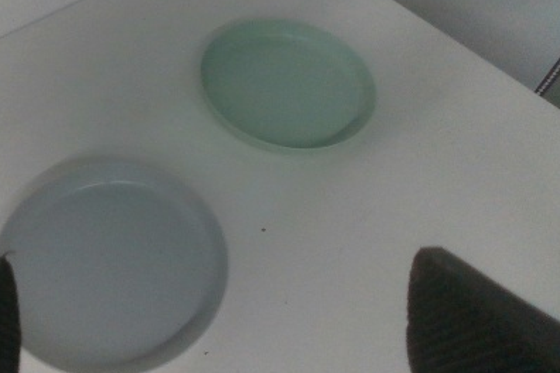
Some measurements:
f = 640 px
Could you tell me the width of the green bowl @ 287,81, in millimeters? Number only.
185
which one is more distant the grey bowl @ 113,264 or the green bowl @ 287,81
green bowl
